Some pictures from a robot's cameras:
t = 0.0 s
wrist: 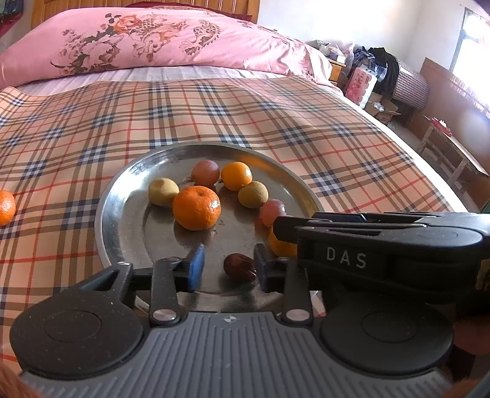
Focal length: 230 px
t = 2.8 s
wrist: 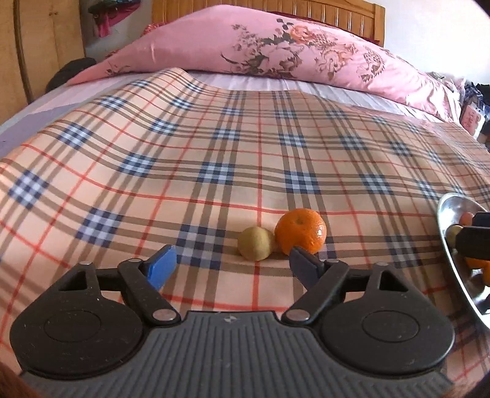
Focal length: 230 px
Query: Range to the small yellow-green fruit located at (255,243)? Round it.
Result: approx. 17 cm
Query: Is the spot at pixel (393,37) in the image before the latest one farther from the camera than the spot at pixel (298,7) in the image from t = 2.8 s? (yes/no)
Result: yes
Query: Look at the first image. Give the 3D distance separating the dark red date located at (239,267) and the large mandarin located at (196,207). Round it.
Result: approx. 6 cm
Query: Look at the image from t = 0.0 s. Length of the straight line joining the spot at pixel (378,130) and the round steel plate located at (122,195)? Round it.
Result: approx. 47 cm
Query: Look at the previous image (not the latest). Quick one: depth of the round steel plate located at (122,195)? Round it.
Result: approx. 20 cm
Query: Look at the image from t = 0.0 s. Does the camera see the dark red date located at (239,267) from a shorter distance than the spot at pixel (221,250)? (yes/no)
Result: yes
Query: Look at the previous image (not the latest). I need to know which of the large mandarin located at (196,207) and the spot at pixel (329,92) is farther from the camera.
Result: the spot at pixel (329,92)
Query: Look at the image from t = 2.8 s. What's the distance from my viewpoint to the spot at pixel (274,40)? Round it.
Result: approx. 58 cm
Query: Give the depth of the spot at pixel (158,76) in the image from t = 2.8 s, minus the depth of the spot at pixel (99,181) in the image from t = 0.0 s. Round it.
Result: 19 cm
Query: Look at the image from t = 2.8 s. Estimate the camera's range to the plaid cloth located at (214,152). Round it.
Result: approx. 29 cm
